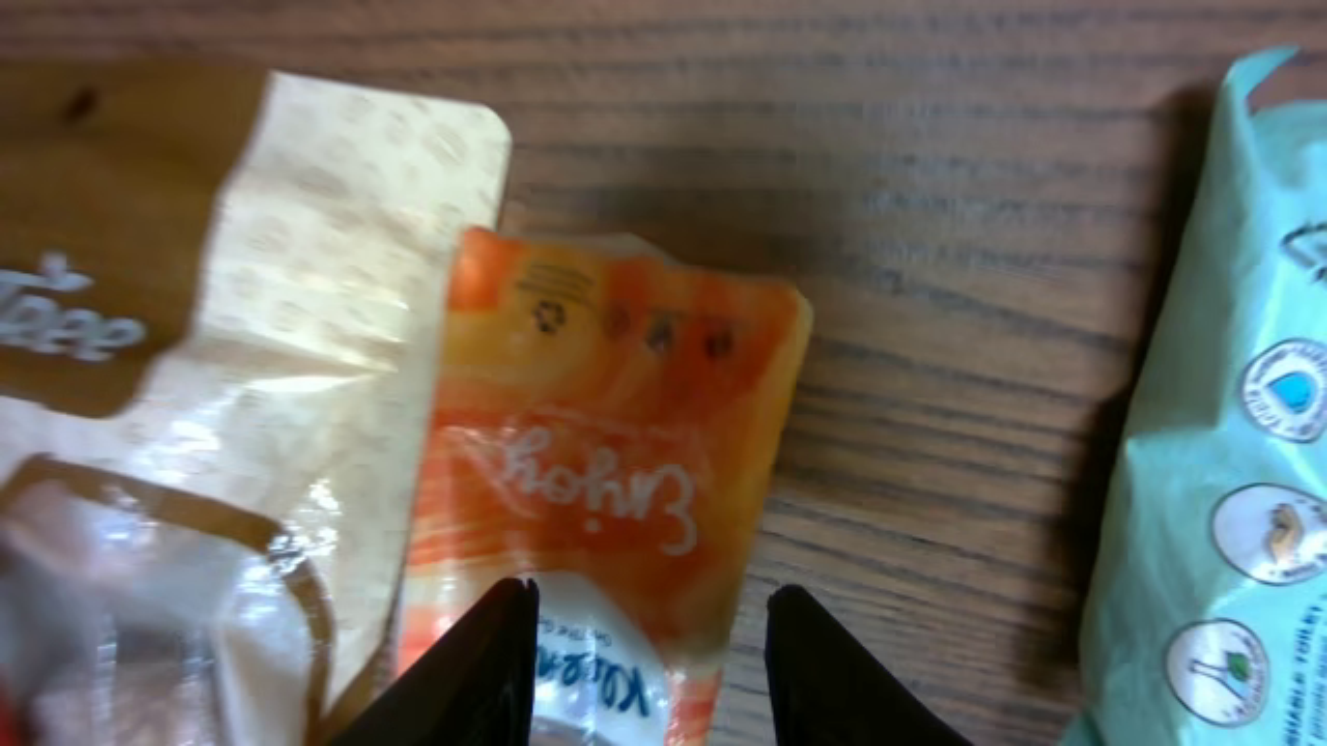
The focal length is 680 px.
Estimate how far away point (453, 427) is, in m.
0.098
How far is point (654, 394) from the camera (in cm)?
9.1
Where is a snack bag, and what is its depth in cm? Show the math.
Position in the image: (625, 355)
Endpoints: (423, 466), (753, 531)
Span in pixels = √((753 − 423)² + (531 − 466)²) = 336 px
Real span ≈ 4.9 cm
Distance from the camera = focal length × real span ÷ span in pixels = 680 × 4.9 ÷ 336 = 9.9 cm
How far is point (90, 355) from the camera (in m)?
0.106
